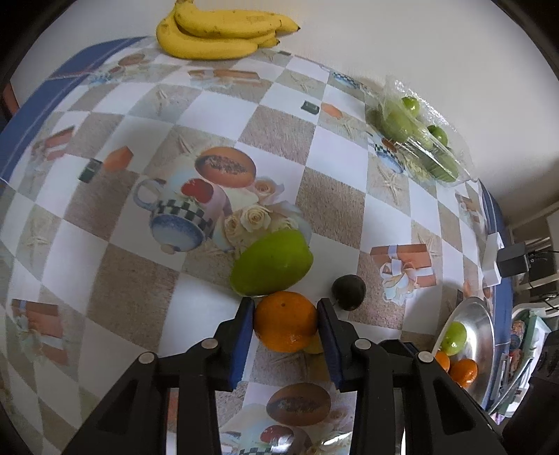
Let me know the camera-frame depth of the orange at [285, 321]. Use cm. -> It's roughly 10.6 centimeters from the lens.
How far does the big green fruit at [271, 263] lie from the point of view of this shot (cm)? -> The camera is 12.4 centimeters from the big green fruit at [271, 263].
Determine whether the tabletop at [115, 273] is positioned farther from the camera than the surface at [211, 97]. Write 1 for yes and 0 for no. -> 0
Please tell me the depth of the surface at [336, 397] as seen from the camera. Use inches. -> Roughly 5.5 inches from the viewpoint.
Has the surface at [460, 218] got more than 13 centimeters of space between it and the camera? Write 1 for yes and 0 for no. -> 1
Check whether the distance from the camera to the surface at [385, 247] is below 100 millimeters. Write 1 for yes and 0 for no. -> 0
